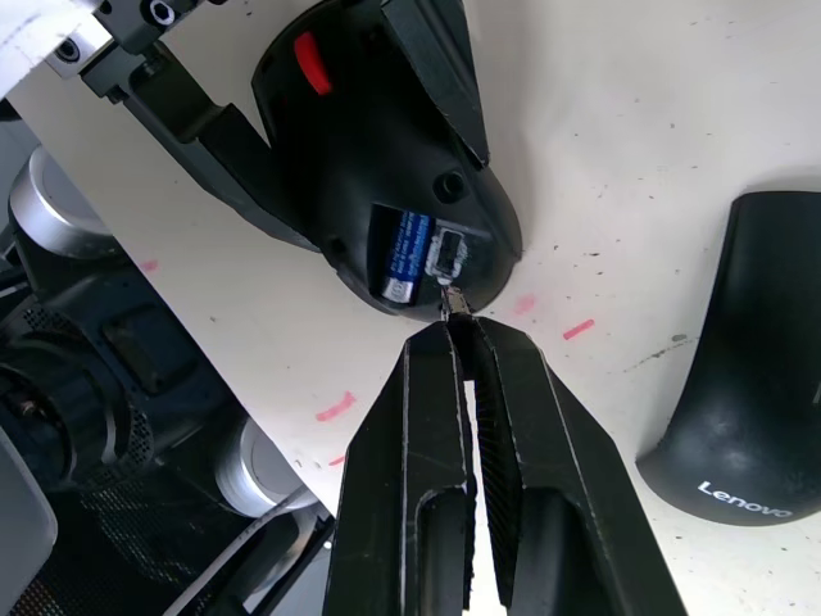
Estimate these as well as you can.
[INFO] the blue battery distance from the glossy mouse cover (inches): 4.1
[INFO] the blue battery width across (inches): 0.4
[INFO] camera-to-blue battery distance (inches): 6.0
